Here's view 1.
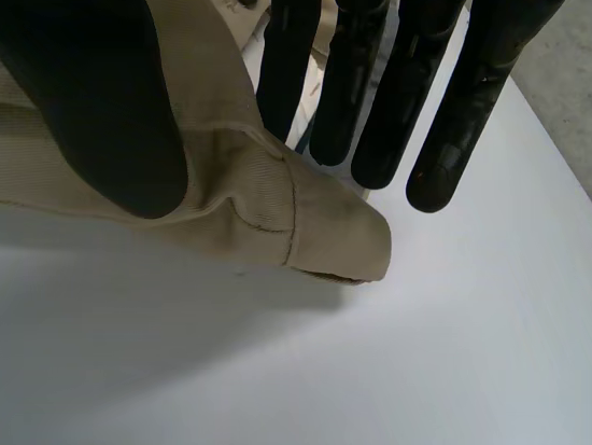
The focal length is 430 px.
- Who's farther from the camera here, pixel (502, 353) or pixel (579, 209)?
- Pixel (579, 209) lies farther out.
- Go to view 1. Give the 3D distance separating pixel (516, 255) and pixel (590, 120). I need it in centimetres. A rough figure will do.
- About 28 centimeters.
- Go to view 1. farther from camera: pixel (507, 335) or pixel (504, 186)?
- It would be pixel (504, 186).
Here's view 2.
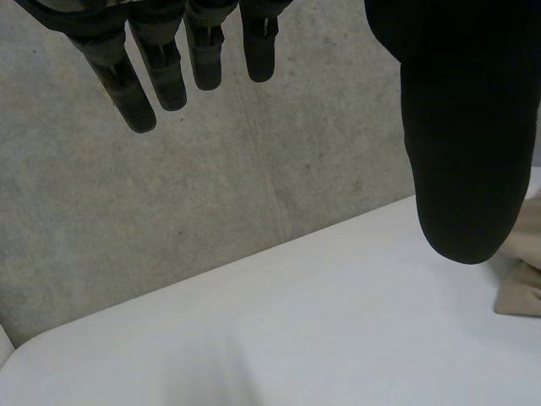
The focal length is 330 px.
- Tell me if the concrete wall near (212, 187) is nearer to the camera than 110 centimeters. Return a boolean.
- true
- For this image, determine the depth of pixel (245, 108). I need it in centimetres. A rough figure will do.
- It's 68 centimeters away.
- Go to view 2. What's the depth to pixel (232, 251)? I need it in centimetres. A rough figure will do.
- Maybe 73 centimeters.
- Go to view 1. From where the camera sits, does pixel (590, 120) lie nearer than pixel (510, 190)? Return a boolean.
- false
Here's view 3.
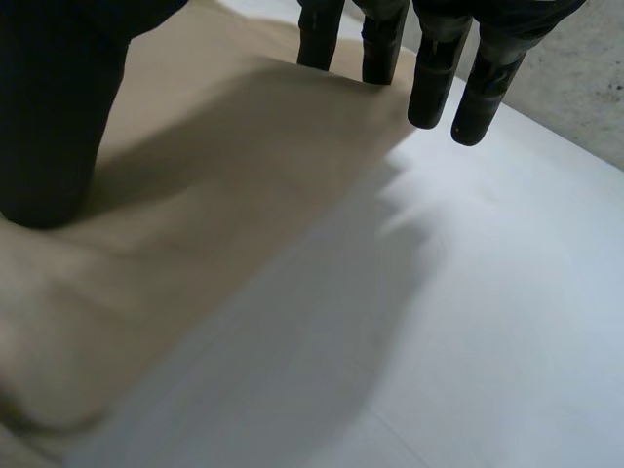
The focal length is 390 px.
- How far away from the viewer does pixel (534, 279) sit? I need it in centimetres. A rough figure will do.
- Somewhere near 31 centimeters.
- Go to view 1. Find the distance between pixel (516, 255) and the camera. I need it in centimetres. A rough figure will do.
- Roughly 38 centimeters from the viewpoint.
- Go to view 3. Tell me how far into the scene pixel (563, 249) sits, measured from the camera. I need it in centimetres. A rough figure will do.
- Roughly 34 centimeters from the viewpoint.
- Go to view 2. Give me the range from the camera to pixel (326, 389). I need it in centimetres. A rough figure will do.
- Roughly 38 centimeters.
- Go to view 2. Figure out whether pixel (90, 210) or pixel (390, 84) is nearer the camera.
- Pixel (90, 210), it seems.
